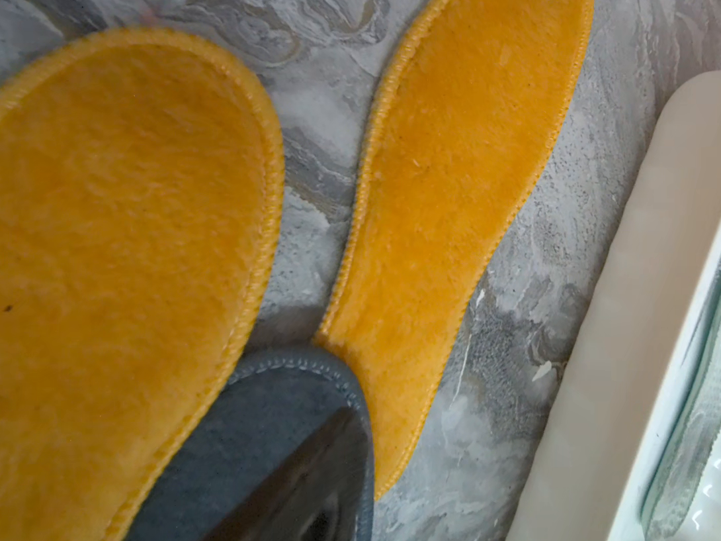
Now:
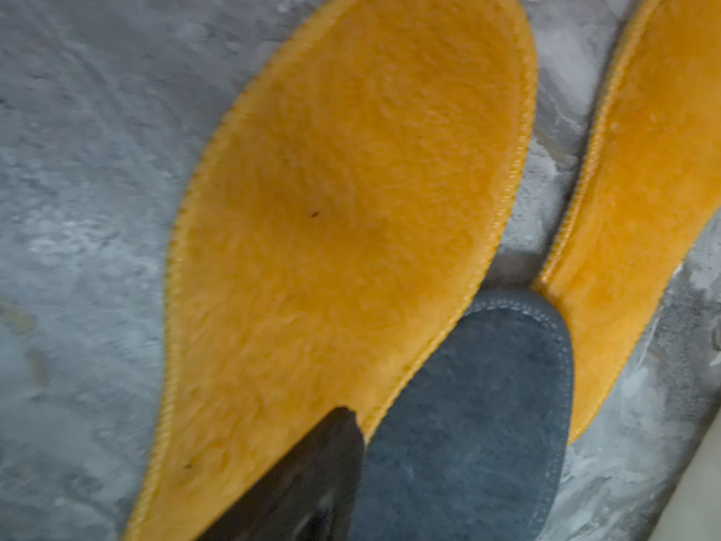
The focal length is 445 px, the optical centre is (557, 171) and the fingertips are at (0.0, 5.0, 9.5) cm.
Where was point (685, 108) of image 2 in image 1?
[450, 151]
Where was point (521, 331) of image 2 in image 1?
[298, 388]
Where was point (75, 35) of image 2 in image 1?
out of view
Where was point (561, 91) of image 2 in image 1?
[320, 146]
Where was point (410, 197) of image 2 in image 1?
[138, 273]
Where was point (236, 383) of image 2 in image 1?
out of view
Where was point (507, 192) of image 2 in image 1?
[264, 251]
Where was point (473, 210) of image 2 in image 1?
[220, 275]
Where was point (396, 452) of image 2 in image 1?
out of view
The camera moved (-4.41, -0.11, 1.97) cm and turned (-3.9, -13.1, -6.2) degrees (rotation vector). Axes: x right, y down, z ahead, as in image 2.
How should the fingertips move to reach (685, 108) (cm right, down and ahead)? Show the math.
Same point in image 1: (450, 151)
Lens distortion: small
Corrected for the turn = (450, 151) rotated by (3.9, 13.1, 6.2) degrees = (558, 116)
Disparity in x = 558 − 685 = -127 px
Pixels from centre = 558 − 557 = 1 px
Depth = (focal length × move right − pixels from centre × move ahead) / disparity = (445 × (-4.41) − 1 × 1.97) / (-127) = (-1962.45 − 1.97) / (-127) = -1964.42 / (-127) = 15.5 cm
Right of the camera ≈ 4.4 cm
Down from the camera ≈ -2.0 cm
From the fingertips = (right, down, depth) − fingertips = (4.4, -2.0, 15.5) − (0.0, 5.0, 9.5) = (4.4, -7.0, 6.0) cm
Is that point where the fingertips would close? no
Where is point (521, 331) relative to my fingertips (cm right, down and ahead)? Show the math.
Same point in image 1: (298, 388)
Lens distortion: small
Corrected for the turn = (298, 388) rotated by (3.9, 13.1, 6.2) degrees = (408, 312)
Disparity in x = 408 − 521 = -113 px
Pixels from centre = 408 − 557 = -149 px
Depth = (focal length × move right − pixels from centre × move ahead) / disparity = (445 × (-4.41) − (-149) × 1.97) / (-113) = (-1962.45 − (-293.53)) / (-113) = -1668.92 / (-113) = 14.8 cm
Right of the camera ≈ -1.2 cm
Down from the camera ≈ 5.0 cm
From the fingertips = (right, down, depth) − fingertips = (-1.2, 5.0, 14.8) − (0.0, 5.0, 9.5) = (-1.2, 0.0, 5.3) cm
Is that point where the fingertips would close? no
